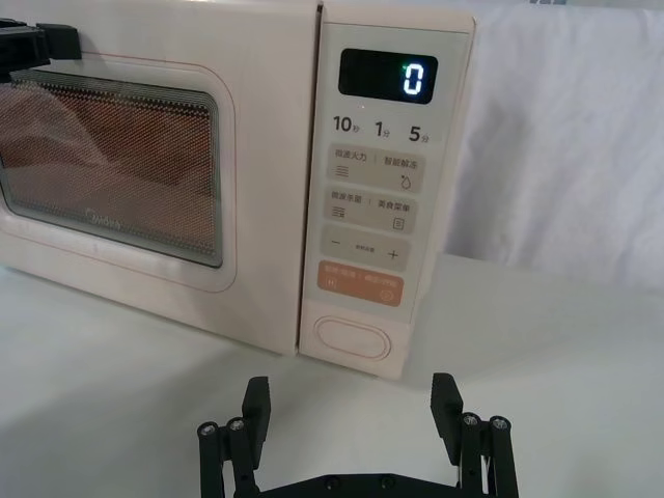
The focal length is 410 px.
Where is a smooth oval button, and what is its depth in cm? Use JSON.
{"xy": [344, 336], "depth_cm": 29.5}
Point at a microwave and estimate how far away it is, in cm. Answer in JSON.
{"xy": [233, 171], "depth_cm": 27.1}
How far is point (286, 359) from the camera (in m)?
0.329
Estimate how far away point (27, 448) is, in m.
0.241
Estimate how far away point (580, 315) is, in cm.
42.6
